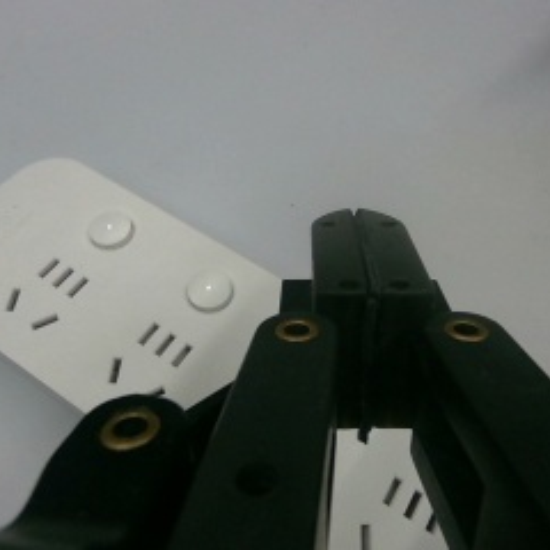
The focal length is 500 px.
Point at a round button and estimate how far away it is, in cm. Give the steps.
Location: (211, 287)
Edge pixels: (186, 292), (232, 292)
Span in pixels = 232 - 186 = 46 px
Actual span ~ 1.4 cm
Depth = focal length * actual span / span in pixels = 500 * 1.4 / 46 = 15.2 cm
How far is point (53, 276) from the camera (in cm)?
15.9
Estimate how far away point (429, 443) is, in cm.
7.6
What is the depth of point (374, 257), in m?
0.090
